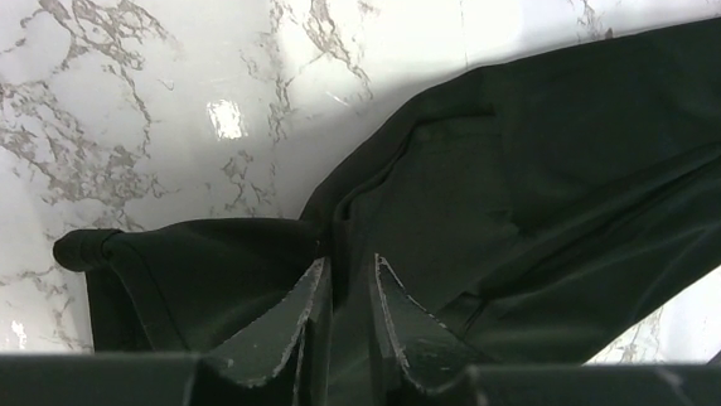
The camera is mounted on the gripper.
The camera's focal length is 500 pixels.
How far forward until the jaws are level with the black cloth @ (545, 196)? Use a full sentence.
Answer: The gripper's remaining advance to be level with the black cloth @ (545, 196) is 10.0 centimeters.
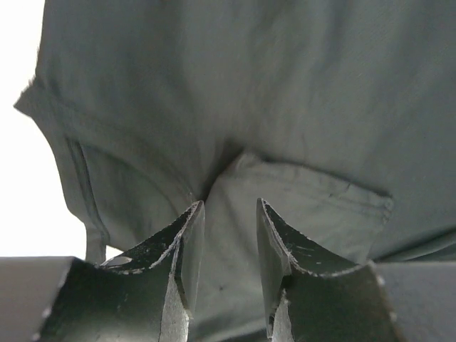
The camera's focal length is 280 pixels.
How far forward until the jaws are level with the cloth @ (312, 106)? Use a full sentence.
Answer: The gripper's remaining advance to be level with the cloth @ (312, 106) is 5.3 centimeters.
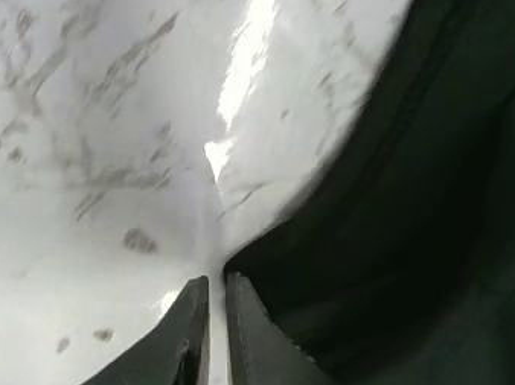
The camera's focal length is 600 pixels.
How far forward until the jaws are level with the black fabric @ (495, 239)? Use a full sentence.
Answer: The gripper's remaining advance to be level with the black fabric @ (495, 239) is 2.1 centimeters.
